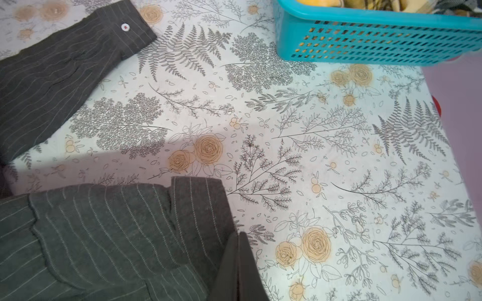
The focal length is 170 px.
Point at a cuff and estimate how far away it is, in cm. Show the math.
Pixel: (119, 15)
Endpoints: (111, 34), (140, 16)
Span in pixels = √((140 - 111)² + (34 - 16)²) = 34 px
Actual span ≈ 5.0 cm
Distance = focal length × actual span / span in pixels = 170 × 5.0 / 34 = 25.0 cm
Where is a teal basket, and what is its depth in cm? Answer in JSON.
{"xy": [332, 34], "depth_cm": 21.2}
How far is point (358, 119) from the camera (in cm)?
26.4
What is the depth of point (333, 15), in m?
0.17
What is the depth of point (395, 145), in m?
0.26
